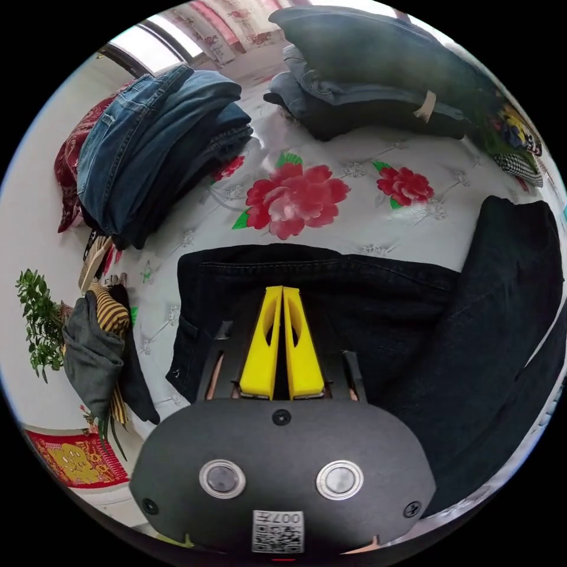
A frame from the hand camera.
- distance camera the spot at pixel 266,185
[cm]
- 23.8 cm
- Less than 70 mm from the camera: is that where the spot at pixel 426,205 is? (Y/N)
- N
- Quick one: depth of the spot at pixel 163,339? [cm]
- 24.2 cm
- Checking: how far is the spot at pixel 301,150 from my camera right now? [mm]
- 234 mm
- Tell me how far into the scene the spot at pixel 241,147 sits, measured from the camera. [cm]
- 28.9 cm
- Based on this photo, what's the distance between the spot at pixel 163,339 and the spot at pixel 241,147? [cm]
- 43.5 cm
